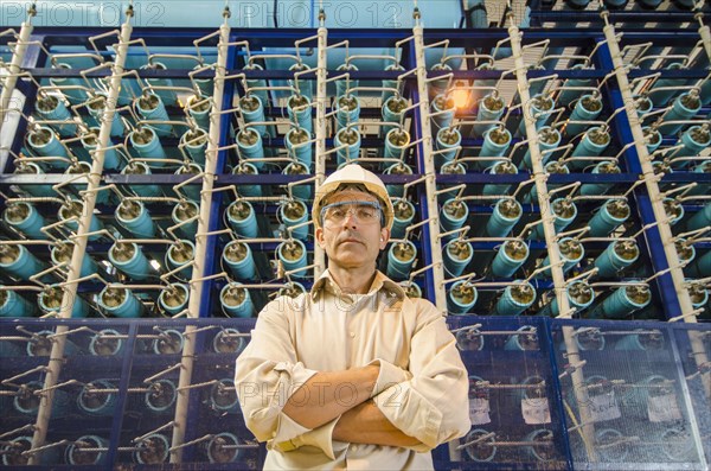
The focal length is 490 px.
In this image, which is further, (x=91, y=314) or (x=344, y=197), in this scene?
(x=91, y=314)

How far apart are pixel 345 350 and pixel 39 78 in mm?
3534

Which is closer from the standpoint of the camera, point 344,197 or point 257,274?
point 344,197

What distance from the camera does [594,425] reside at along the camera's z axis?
1893mm

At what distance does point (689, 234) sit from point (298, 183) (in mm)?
2215

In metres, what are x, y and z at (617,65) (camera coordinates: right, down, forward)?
(1.81, -1.17, 3.37)

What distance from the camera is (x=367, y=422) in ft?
3.56

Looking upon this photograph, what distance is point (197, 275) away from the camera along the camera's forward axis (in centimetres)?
278

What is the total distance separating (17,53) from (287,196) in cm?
208

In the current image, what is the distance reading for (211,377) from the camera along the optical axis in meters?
2.06

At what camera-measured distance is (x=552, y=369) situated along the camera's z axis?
195 centimetres

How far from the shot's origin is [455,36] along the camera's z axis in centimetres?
369

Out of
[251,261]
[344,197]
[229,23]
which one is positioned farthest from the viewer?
[229,23]

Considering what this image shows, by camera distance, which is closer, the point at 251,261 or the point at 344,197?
the point at 344,197

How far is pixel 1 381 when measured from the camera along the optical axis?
203 centimetres

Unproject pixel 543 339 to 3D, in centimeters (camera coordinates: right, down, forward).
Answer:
(77, 43, 201)

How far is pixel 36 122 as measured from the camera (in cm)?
317

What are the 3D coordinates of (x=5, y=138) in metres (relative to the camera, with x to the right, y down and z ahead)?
(-2.34, -0.65, 3.27)

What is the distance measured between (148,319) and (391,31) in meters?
2.69

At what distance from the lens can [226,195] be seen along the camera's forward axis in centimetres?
351

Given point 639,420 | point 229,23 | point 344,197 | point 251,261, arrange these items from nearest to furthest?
point 344,197, point 639,420, point 251,261, point 229,23

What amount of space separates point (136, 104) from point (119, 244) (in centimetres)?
104

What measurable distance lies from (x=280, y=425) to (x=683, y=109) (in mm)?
3554
